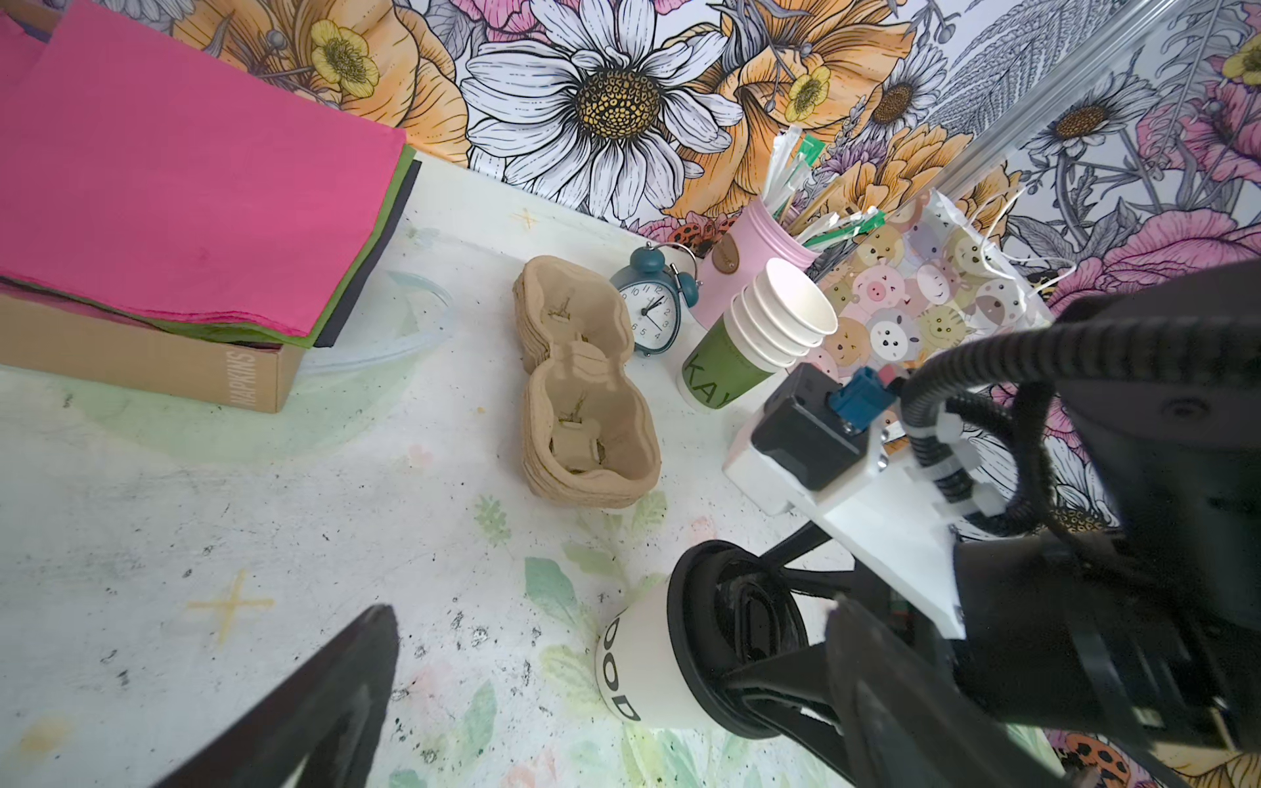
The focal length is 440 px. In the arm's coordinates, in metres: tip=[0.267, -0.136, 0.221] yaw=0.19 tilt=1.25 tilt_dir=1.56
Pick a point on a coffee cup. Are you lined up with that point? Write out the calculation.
Coffee cup: pixel (640, 661)
Going straight down, the gripper lands at: (402, 737)
Error right in the image ≈ 0.108 m
Error up in the image ≈ 0.031 m
Image right, in the arm's axes = (cos(yaw), sin(yaw)) = (cos(0.19), sin(0.19)) = (0.982, 0.189)
Image up, in the arm's axes = (-sin(yaw), cos(yaw)) = (-0.189, 0.982)
Move = error right × image right + error up × image up = 0.108 × (0.982, 0.189) + 0.031 × (-0.189, 0.982) = (0.100, 0.051) m
Target = tip + move = (0.267, -0.136) + (0.100, 0.051) = (0.367, -0.085) m
Length of the move = √(0.100² + 0.051²) = 0.112 m
Lined up (within 0.02 m)? 0.112 ≥ 0.02, so no
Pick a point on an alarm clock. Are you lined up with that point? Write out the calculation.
Alarm clock: pixel (652, 309)
Going straight down, the gripper lands at: (402, 737)
Error right in the image ≈ 0.142 m
Error up in the image ≈ 0.340 m
Image right, in the arm's axes = (cos(yaw), sin(yaw)) = (cos(0.19), sin(0.19)) = (0.982, 0.189)
Image up, in the arm's axes = (-sin(yaw), cos(yaw)) = (-0.189, 0.982)
Move = error right × image right + error up × image up = 0.142 × (0.982, 0.189) + 0.340 × (-0.189, 0.982) = (0.075, 0.361) m
Target = tip + move = (0.267, -0.136) + (0.075, 0.361) = (0.342, 0.225) m
Length of the move = √(0.075² + 0.361²) = 0.369 m
Lined up (within 0.02 m)? 0.369 ≥ 0.02, so no
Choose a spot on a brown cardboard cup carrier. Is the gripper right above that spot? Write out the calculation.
Brown cardboard cup carrier: pixel (588, 408)
Going straight down, the gripper lands at: (402, 737)
Error right in the image ≈ 0.078 m
Error up in the image ≈ 0.202 m
Image right, in the arm's axes = (cos(yaw), sin(yaw)) = (cos(0.19), sin(0.19)) = (0.982, 0.189)
Image up, in the arm's axes = (-sin(yaw), cos(yaw)) = (-0.189, 0.982)
Move = error right × image right + error up × image up = 0.078 × (0.982, 0.189) + 0.202 × (-0.189, 0.982) = (0.038, 0.213) m
Target = tip + move = (0.267, -0.136) + (0.038, 0.213) = (0.305, 0.077) m
Length of the move = √(0.038² + 0.213²) = 0.216 m
Lined up (within 0.02 m)? 0.216 ≥ 0.02, so no
